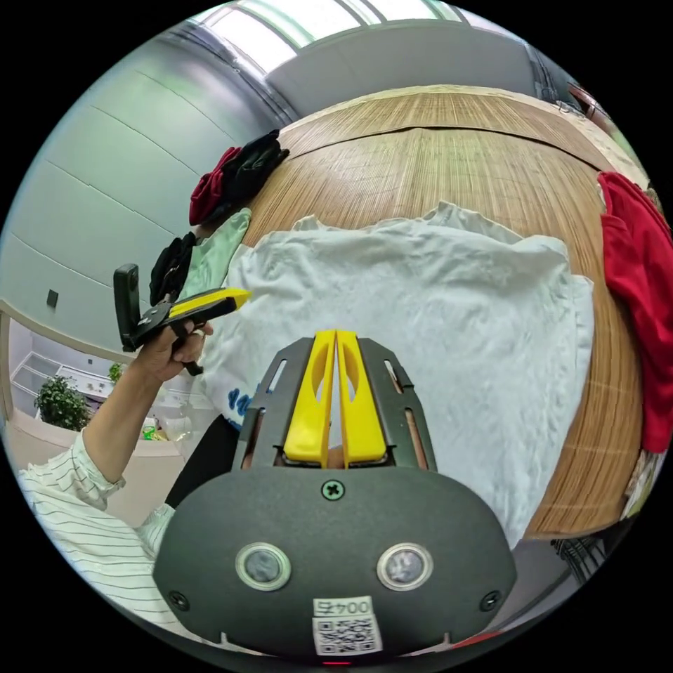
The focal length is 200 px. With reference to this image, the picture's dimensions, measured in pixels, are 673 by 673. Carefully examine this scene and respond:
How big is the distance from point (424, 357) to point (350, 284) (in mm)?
179

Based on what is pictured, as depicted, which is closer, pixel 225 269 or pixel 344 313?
pixel 344 313

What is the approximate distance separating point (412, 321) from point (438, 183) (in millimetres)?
353

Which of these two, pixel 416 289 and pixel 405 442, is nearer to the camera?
pixel 405 442

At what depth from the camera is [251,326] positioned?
0.43 metres

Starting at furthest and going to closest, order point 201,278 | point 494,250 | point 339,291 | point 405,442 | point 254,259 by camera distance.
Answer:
point 201,278 → point 254,259 → point 339,291 → point 494,250 → point 405,442

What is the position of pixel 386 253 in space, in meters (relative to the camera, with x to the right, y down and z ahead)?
(0.085, -0.143, 0.315)

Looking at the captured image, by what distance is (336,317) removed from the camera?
33.2cm

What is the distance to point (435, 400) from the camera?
0.722 ft

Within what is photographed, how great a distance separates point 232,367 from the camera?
421mm

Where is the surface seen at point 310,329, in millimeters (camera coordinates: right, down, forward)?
(-47, -12, 351)

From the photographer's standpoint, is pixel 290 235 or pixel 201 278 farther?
pixel 201 278

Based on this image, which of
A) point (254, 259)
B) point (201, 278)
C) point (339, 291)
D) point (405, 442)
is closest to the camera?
point (405, 442)

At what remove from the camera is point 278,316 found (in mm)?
400

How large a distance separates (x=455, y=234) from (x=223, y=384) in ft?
1.85

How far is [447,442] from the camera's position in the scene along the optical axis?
0.20 m

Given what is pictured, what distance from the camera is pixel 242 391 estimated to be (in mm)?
385

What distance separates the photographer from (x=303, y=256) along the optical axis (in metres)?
0.41

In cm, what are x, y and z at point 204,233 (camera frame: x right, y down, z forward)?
(-79.2, -62.3, 93.0)

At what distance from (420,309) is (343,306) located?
127mm

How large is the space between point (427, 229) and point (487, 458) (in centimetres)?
35.3

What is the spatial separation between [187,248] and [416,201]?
1025 mm

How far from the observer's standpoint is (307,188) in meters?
0.54
